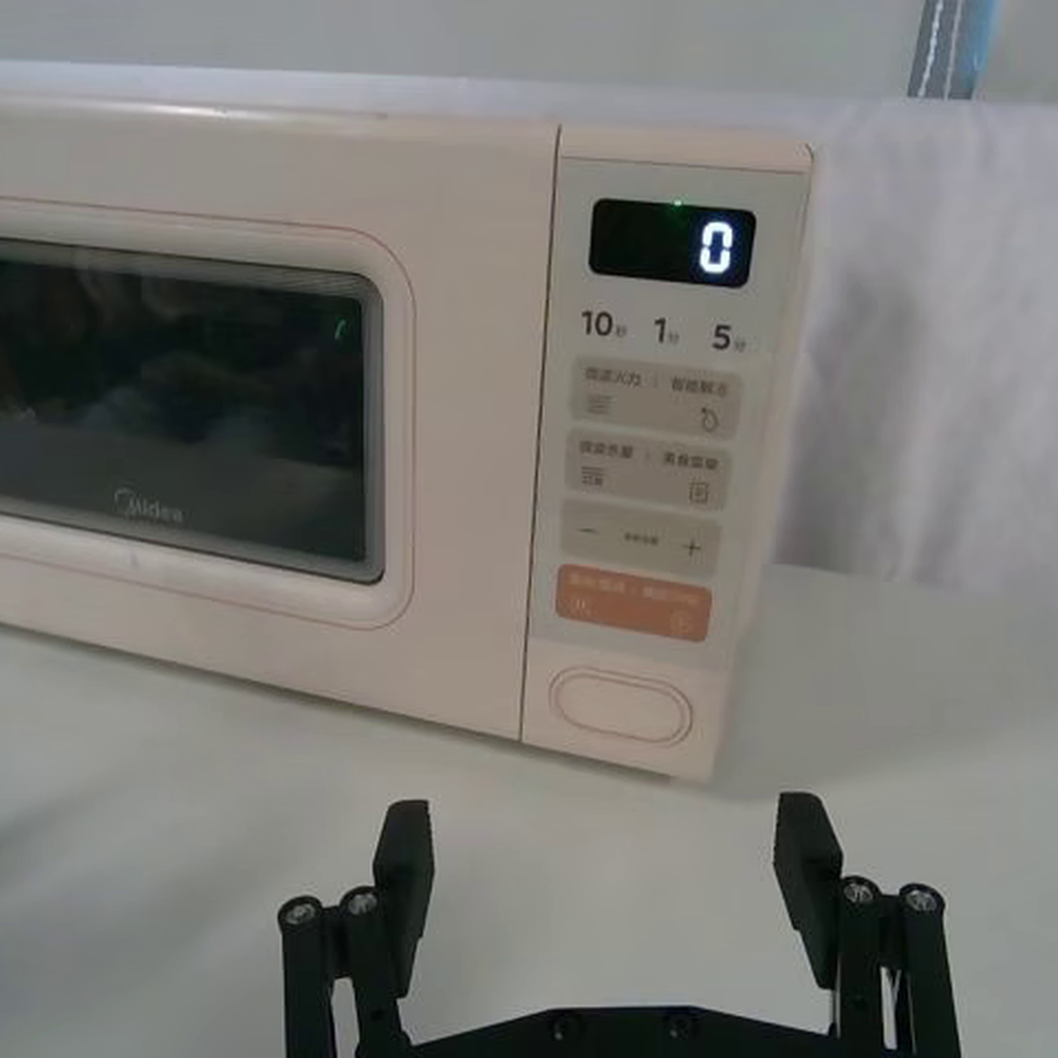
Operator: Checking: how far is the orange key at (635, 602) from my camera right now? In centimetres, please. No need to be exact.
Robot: 33 centimetres
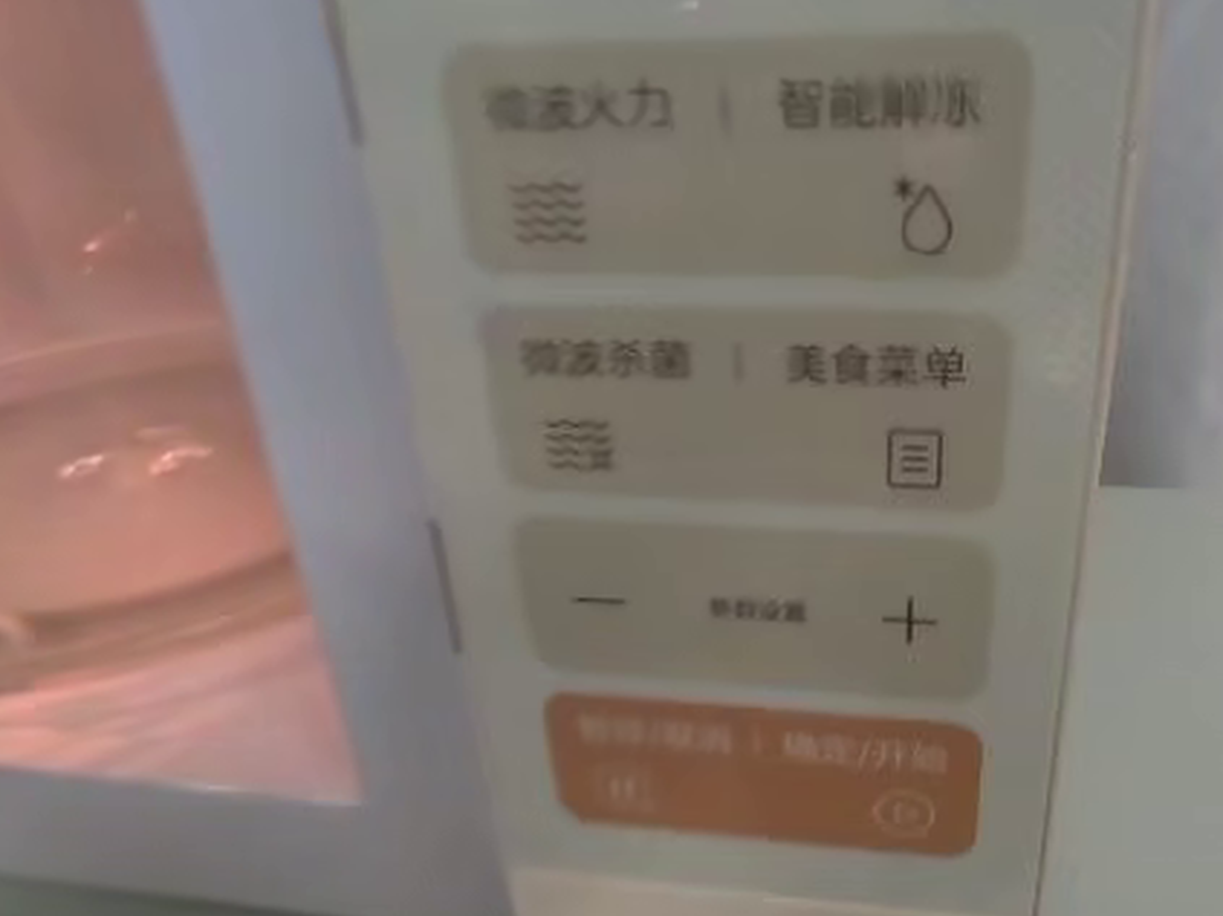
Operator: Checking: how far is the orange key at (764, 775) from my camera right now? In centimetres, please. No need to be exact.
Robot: 15 centimetres
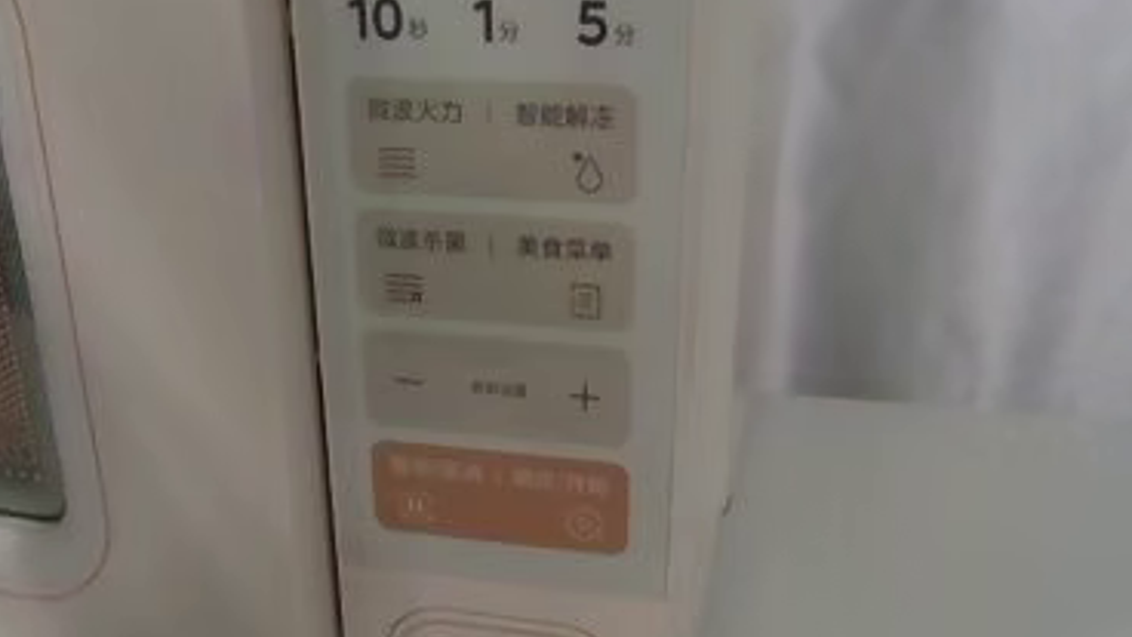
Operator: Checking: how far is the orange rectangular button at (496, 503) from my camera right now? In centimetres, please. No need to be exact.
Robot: 27 centimetres
